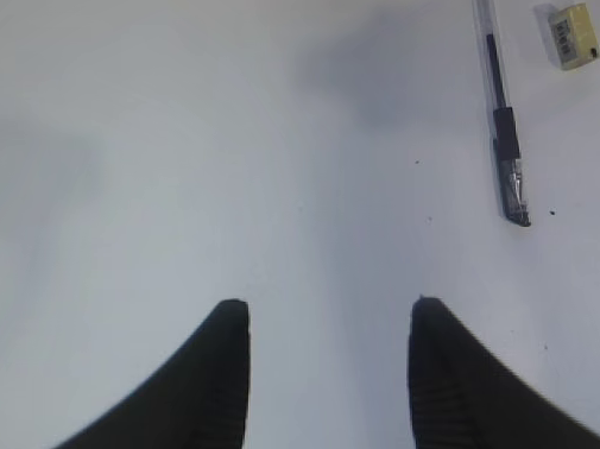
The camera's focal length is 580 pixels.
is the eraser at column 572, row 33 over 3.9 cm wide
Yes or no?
no

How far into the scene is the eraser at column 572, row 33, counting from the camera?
33.0 cm

